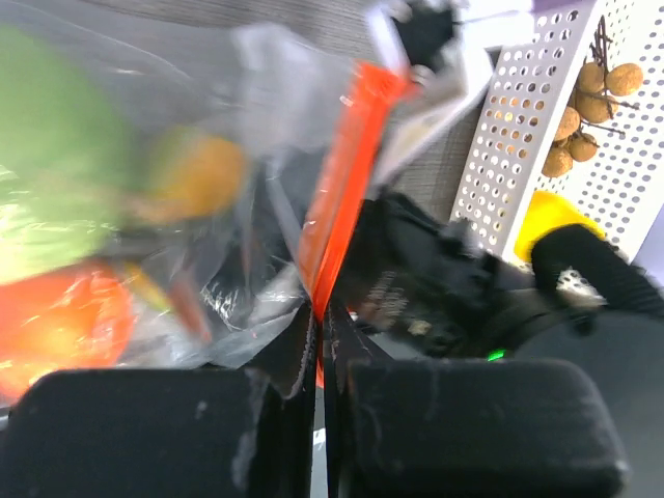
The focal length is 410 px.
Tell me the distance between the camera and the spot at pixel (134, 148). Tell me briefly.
Roughly 245 mm.

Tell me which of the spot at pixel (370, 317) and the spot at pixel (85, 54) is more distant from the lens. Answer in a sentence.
The spot at pixel (85, 54) is the farther one.

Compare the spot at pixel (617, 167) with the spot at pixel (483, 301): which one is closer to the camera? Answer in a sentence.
The spot at pixel (483, 301) is nearer.

